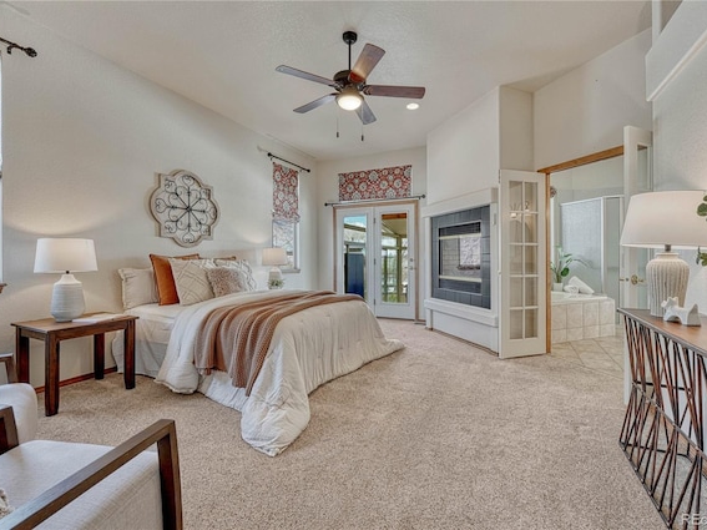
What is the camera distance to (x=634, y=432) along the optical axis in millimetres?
1906

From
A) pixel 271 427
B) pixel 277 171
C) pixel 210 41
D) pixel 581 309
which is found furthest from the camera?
pixel 277 171

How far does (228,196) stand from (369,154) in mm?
2612

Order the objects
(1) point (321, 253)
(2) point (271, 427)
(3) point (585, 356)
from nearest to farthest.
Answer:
(2) point (271, 427)
(3) point (585, 356)
(1) point (321, 253)

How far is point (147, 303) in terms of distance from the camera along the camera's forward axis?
3375 mm

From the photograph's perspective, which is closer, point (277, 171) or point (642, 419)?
point (642, 419)

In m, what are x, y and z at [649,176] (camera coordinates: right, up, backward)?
(2.18, 0.65, -2.53)

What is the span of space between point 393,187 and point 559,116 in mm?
2780

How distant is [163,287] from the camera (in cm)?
336

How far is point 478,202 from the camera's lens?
3887 millimetres

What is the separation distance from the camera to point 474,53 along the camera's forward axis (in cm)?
304

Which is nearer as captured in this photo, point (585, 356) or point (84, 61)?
point (84, 61)

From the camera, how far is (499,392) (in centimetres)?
271

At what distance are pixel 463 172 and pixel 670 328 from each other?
124 inches

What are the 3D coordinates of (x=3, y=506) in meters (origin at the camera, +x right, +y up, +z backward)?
(-0.76, -0.53, -0.79)

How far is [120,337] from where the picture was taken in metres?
3.18

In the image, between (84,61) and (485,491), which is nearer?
(485,491)

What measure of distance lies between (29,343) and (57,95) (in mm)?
1966

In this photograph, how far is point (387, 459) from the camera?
1.84 m

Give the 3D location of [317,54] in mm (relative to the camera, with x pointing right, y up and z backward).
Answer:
(-314, 1846, -3082)

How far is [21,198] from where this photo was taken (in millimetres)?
2704

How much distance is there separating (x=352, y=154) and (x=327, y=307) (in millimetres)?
3734

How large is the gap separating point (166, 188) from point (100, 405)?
2.21m
